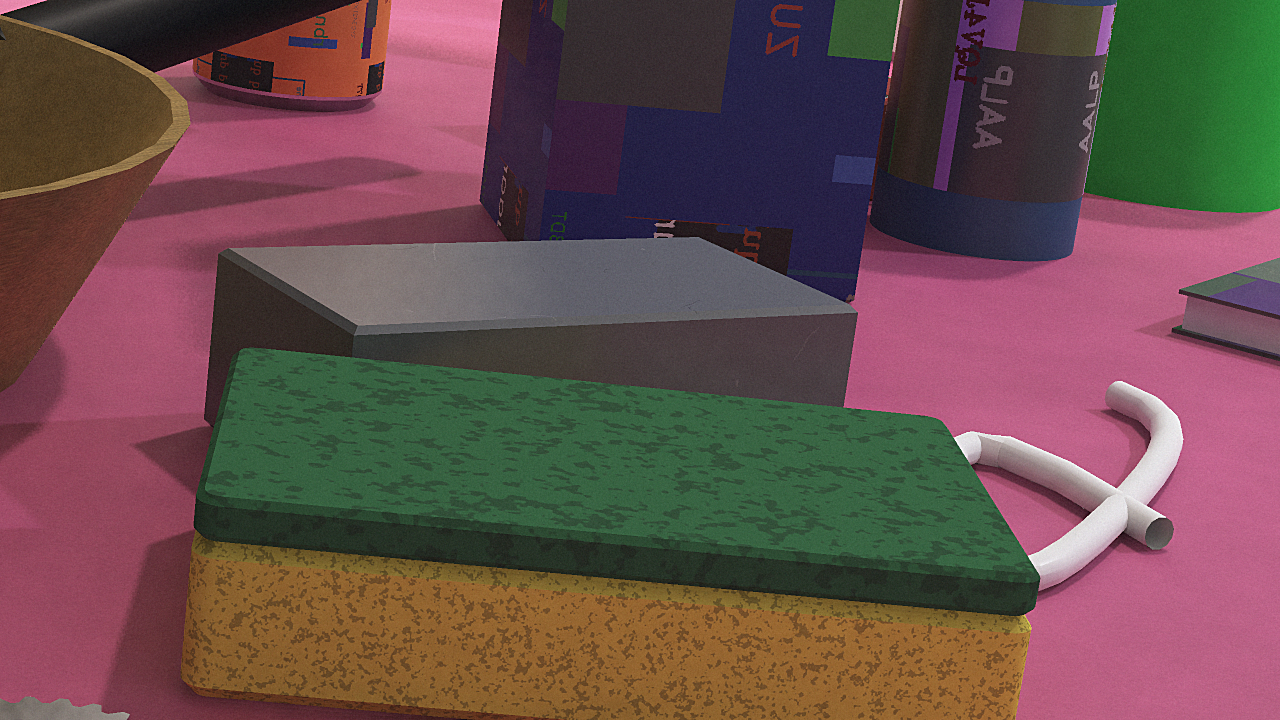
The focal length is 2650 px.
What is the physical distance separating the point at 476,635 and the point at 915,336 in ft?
0.815

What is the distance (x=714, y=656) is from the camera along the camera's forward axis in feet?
1.118

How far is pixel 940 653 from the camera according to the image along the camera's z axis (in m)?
0.343

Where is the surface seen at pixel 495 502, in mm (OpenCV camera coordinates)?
(-19, 18, 342)

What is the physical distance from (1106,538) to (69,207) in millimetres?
176

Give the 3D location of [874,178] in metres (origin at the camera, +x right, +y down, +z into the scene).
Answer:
(0.062, -0.048, 0.703)

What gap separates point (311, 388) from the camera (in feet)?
1.248

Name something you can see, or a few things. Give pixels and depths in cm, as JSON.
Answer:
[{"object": "sponge", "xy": [592, 552], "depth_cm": 33.6}]

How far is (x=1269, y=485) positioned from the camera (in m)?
0.494

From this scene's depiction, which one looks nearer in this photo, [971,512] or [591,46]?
[971,512]

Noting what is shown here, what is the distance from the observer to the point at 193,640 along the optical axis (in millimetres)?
336

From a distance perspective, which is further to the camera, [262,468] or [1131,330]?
[1131,330]

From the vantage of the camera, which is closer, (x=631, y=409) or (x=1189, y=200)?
(x=631, y=409)

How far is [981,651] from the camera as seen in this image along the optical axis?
344mm

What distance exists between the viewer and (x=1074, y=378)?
55.2 cm

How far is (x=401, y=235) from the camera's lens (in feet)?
1.964

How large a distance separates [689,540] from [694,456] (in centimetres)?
3.6
